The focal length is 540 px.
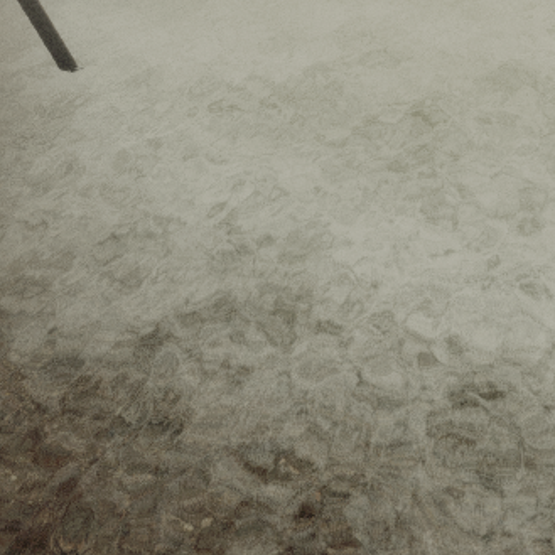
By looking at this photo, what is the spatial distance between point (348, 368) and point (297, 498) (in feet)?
3.46

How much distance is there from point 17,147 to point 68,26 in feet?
16.5

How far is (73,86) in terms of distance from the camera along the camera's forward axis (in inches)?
334

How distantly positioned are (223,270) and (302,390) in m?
1.53

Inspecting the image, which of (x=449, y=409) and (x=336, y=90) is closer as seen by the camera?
(x=449, y=409)

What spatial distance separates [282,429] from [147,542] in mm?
1071

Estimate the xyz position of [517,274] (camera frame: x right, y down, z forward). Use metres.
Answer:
(1.93, -0.01, 4.44)

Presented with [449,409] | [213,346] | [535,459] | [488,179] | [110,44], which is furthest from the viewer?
[110,44]

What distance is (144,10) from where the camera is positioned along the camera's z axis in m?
11.2

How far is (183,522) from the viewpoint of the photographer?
3055 millimetres

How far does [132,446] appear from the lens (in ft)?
11.5

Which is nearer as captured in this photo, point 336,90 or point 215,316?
point 215,316

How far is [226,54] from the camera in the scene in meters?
8.90

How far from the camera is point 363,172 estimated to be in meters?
5.85

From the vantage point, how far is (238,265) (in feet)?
15.9

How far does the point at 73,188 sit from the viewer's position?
20.2 ft

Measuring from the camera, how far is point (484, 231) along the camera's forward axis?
4.90 metres

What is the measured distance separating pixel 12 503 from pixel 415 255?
3.60 meters

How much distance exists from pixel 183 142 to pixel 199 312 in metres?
3.09

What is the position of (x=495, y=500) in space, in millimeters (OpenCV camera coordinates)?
(1236, 1276, 3010)

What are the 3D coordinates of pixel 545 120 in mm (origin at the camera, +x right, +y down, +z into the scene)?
(3006, -1734, 6317)

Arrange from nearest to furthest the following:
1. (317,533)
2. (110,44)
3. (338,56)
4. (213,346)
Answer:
1. (317,533)
2. (213,346)
3. (338,56)
4. (110,44)

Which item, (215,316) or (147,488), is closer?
(147,488)
